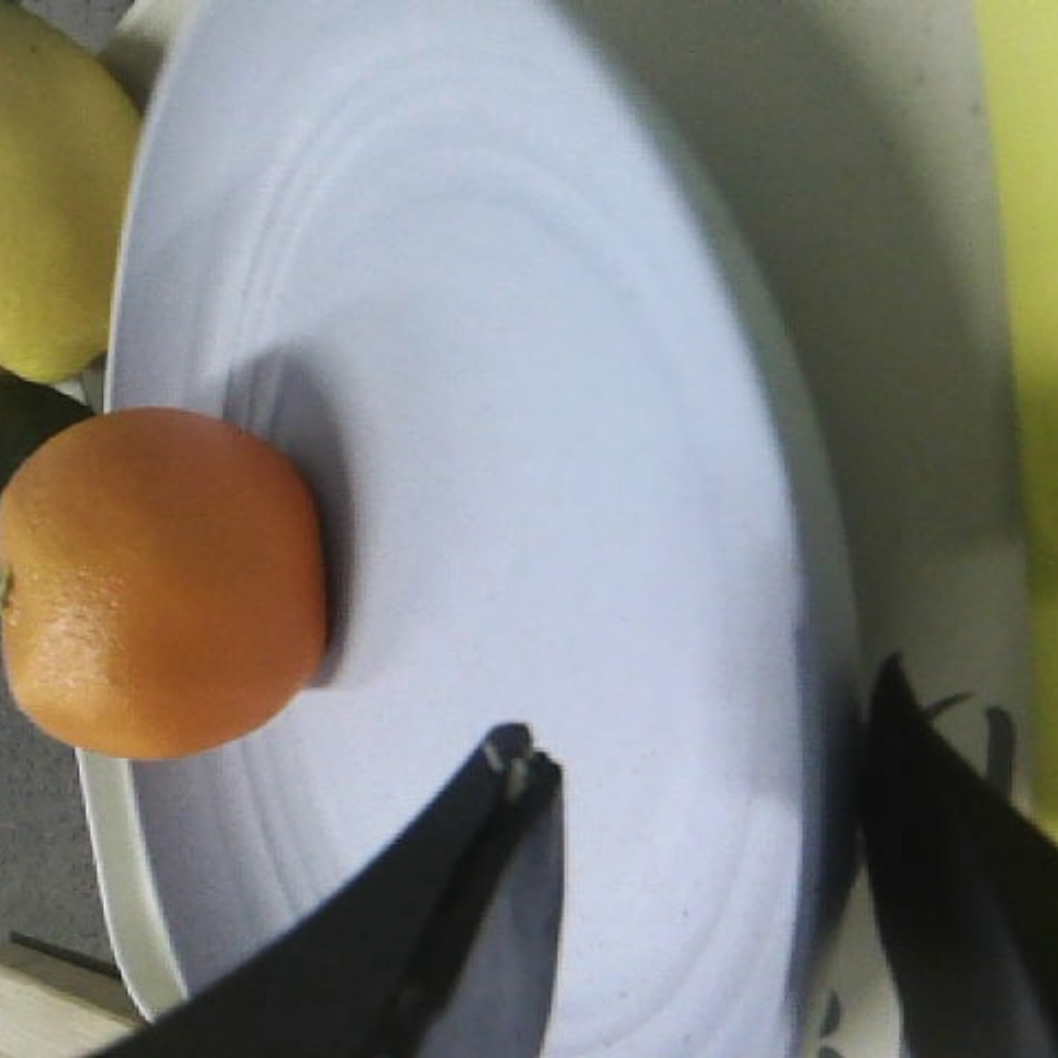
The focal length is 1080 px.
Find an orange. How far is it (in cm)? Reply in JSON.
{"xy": [157, 545], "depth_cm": 19.6}
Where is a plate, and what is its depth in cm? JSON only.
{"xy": [428, 252], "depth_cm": 19.8}
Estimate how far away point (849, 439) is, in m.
0.152
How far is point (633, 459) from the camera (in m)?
0.170
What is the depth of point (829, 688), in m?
0.118
